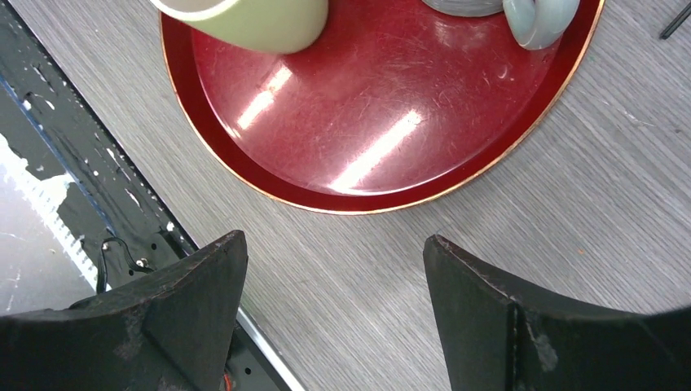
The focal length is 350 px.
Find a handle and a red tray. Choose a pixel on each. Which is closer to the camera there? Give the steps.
Handle: at (539, 18), depth ≈ 16.8 cm
Red tray: at (356, 124), depth ≈ 26.1 cm
Depths: 16.8 < 26.1
Answer: handle
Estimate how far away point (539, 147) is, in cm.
22.9
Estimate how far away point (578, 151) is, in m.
0.222
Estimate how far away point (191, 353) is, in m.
0.094
